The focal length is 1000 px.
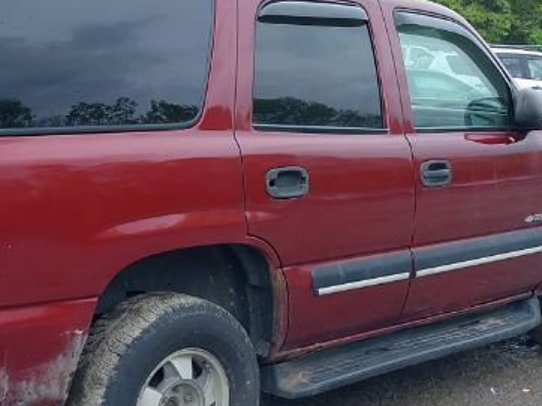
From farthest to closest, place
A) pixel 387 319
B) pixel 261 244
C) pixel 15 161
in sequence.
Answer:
pixel 387 319 → pixel 261 244 → pixel 15 161

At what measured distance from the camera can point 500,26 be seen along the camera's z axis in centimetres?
7092

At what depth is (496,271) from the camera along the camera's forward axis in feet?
16.4

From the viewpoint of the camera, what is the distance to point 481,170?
15.8ft

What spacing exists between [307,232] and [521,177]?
1.57 metres

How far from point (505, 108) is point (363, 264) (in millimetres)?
1376

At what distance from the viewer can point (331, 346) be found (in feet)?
14.1

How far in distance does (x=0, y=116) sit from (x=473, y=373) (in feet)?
10.8

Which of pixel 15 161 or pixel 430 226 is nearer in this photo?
pixel 15 161

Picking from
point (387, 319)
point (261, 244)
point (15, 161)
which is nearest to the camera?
point (15, 161)

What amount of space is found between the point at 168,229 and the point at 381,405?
1.96 metres

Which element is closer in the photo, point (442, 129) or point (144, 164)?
point (144, 164)

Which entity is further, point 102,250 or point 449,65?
point 449,65

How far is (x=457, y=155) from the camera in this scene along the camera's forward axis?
185 inches

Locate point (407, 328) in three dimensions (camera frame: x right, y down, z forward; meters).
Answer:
(0.63, 0.58, 4.69)

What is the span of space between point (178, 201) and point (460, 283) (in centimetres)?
182

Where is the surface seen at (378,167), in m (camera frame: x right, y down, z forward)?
(0.44, -0.15, 4.26)

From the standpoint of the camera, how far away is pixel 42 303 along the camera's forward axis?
313cm

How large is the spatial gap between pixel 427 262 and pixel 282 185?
102 centimetres

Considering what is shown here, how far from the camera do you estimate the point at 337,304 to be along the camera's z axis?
4149 millimetres

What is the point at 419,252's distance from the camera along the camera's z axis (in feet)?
14.8

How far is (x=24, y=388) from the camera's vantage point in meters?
3.11

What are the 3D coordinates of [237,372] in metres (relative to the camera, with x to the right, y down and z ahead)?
(-0.13, 0.64, 3.74)
